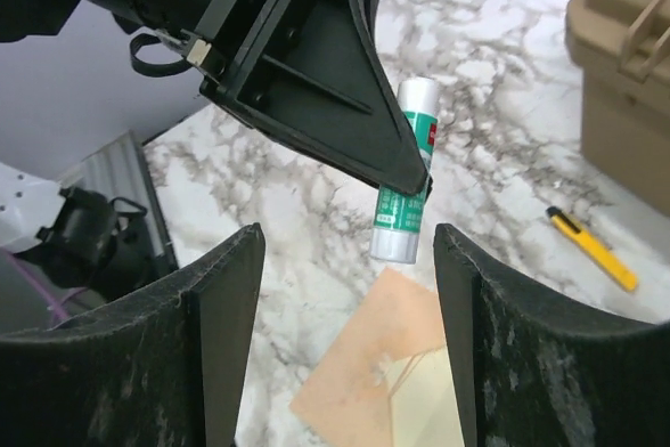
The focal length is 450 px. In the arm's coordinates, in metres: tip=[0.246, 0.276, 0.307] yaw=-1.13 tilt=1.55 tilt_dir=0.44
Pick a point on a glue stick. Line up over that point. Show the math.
Glue stick: pixel (398, 219)
Going straight down, the gripper lands at: (447, 415)
Error right in the image: about 0.014 m, after correcting for the viewing angle (in raw pixels, the point is left of the landing spot)
Error up in the image: about 0.018 m
Image right, in the arm's axes = (cos(yaw), sin(yaw)) = (cos(-1.13), sin(-1.13)) = (0.427, -0.904)
Image up, in the arm's axes = (-sin(yaw), cos(yaw)) = (0.904, 0.427)
Move = error right * image right + error up * image up = 0.014 * (0.427, -0.904) + 0.018 * (0.904, 0.427) = (0.022, -0.005) m
New position = tip + move = (0.246, 0.276) + (0.022, -0.005) = (0.268, 0.271) m
Length of the move = sqrt(0.022^2 + (-0.005)^2) = 0.023 m
Lined up to begin with (within 0.02 m)? 0.023 >= 0.02, so no
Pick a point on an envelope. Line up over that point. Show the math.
Envelope: pixel (344, 400)
Going straight down, the gripper lands at: (447, 415)
Error right in the image: about -0.090 m
Error up in the image: about 0.017 m
Image right, in the arm's axes = (cos(yaw), sin(yaw)) = (cos(-1.13), sin(-1.13)) = (0.427, -0.904)
Image up, in the arm's axes = (-sin(yaw), cos(yaw)) = (0.904, 0.427)
Move = error right * image right + error up * image up = -0.090 * (0.427, -0.904) + 0.017 * (0.904, 0.427) = (-0.023, 0.089) m
New position = tip + move = (0.246, 0.276) + (-0.023, 0.089) = (0.223, 0.365) m
Length of the move = sqrt((-0.023)^2 + 0.089^2) = 0.092 m
Lined up to begin with (within 0.02 m)? 0.092 >= 0.02, so no
